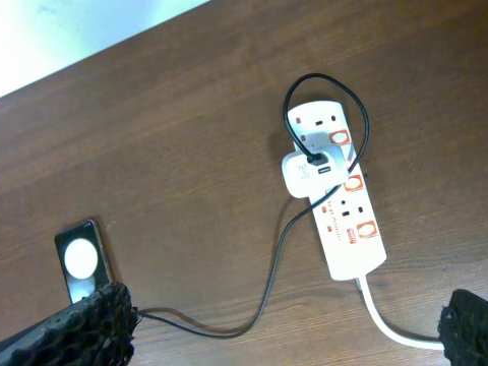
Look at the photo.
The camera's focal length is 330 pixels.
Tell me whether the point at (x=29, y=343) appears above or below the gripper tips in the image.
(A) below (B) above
(A) below

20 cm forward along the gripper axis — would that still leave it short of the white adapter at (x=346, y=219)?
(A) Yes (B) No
(A) Yes

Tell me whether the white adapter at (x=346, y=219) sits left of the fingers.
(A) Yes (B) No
(B) No

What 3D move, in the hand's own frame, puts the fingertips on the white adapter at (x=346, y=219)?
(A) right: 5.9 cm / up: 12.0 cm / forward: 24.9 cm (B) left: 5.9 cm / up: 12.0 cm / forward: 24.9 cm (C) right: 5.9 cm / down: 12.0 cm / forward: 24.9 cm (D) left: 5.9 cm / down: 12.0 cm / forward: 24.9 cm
(C) right: 5.9 cm / down: 12.0 cm / forward: 24.9 cm

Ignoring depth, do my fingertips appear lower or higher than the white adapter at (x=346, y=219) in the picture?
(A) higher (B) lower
(B) lower

